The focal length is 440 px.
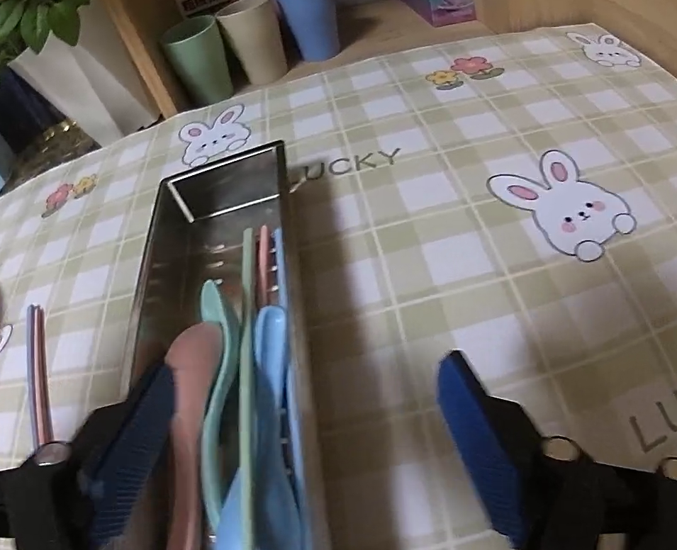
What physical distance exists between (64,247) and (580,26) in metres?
0.620

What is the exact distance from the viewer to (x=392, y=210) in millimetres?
281

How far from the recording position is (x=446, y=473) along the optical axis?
0.173m

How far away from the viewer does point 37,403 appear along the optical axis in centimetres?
23.7

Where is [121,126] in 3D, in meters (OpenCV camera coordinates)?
(-0.269, -0.185, 0.477)

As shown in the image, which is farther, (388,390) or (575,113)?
(575,113)

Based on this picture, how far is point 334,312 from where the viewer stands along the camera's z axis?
241 millimetres

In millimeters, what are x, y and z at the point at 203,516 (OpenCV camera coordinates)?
(-61, 114, 176)

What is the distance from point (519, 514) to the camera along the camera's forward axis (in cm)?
6.6

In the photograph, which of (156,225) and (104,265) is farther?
(104,265)

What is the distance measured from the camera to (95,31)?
0.374 m

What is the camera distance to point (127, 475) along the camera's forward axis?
0.249 feet

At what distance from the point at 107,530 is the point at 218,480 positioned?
0.118 m

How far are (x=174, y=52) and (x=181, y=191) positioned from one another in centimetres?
23.2

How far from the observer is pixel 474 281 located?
233 mm

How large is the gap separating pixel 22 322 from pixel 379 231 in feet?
0.979

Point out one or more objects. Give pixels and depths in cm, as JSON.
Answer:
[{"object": "tray", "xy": [161, 239], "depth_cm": 26.7}]

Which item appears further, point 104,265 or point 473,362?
point 104,265
